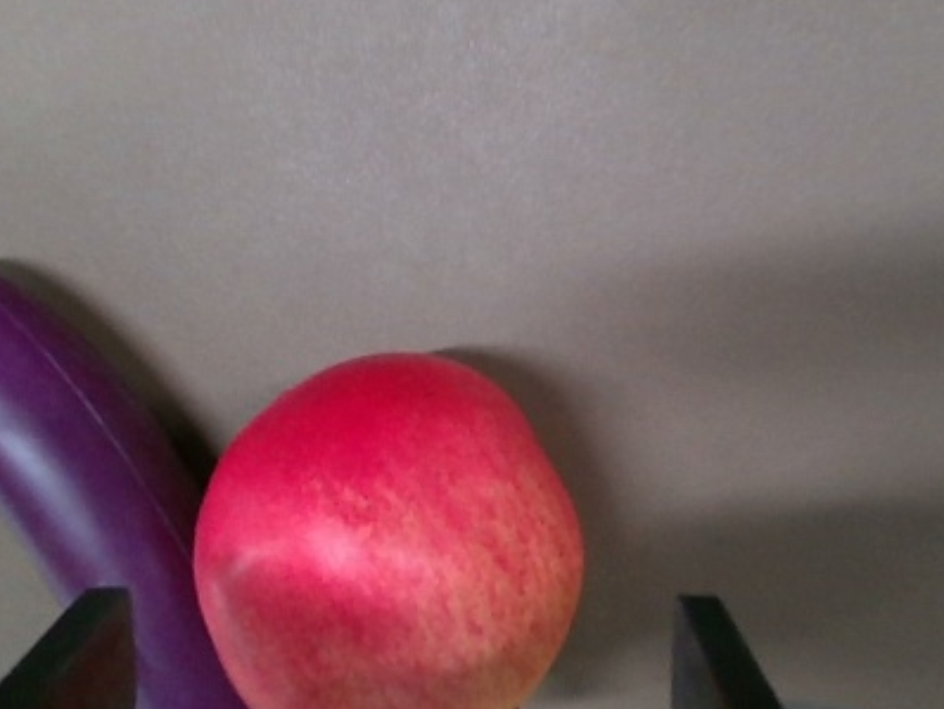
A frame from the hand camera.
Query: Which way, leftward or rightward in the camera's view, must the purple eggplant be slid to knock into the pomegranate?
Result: rightward
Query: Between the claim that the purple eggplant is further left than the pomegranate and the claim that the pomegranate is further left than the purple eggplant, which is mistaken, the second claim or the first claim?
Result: the second claim
